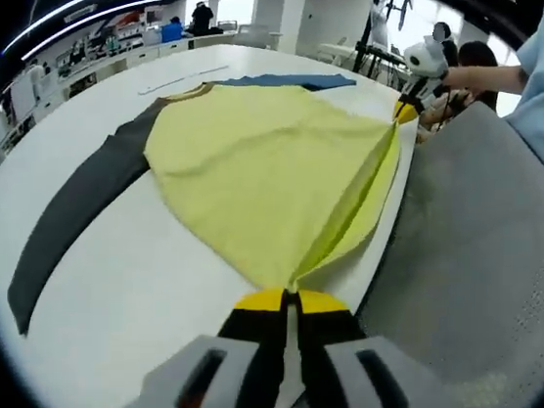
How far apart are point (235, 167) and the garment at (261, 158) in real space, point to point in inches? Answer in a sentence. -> That's roughly 1.3 inches.
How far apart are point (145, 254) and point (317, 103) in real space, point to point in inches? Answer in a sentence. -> That's roughly 14.3 inches.
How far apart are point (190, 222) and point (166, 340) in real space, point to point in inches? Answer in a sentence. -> That's roughly 4.0 inches.
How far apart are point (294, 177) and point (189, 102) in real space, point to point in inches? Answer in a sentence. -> That's roughly 10.1 inches.
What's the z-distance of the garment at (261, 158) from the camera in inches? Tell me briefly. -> Roughly 9.0 inches.
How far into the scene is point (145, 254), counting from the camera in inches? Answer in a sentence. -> Its depth is about 5.7 inches.
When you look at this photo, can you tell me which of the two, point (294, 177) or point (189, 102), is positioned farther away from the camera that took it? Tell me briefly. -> Point (189, 102), I'd say.
